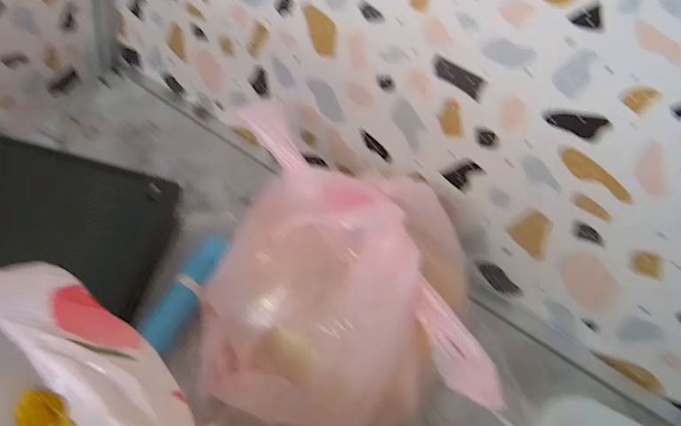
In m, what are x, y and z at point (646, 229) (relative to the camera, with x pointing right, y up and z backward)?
(0.258, -0.007, -0.598)

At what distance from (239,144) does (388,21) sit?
27.2 cm

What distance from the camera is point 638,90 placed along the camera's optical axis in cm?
53.5

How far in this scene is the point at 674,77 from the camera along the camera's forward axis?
1.696 ft

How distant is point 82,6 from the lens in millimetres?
802

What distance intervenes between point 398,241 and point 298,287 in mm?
85

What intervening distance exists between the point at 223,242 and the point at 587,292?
36.5 cm

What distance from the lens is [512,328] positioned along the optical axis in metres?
0.679

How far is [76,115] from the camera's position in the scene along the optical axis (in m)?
0.772

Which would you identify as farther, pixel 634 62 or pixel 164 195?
pixel 164 195

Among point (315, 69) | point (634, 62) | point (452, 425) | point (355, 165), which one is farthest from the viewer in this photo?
point (355, 165)

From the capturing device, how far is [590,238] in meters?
0.631

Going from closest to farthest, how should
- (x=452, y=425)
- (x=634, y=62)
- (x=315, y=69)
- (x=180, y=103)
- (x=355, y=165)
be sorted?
(x=634, y=62) < (x=452, y=425) < (x=315, y=69) < (x=355, y=165) < (x=180, y=103)

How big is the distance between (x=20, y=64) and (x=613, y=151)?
28.48 inches

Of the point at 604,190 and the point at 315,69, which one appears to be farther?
the point at 315,69

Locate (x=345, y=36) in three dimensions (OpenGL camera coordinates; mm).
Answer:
(2, 182, -650)

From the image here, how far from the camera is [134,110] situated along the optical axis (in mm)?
800

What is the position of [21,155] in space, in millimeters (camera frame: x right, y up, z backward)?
(-367, 60, -621)

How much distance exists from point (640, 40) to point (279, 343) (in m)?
0.359

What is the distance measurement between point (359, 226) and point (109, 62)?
58.2cm

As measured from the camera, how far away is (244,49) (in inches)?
29.12

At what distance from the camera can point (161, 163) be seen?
0.738 m
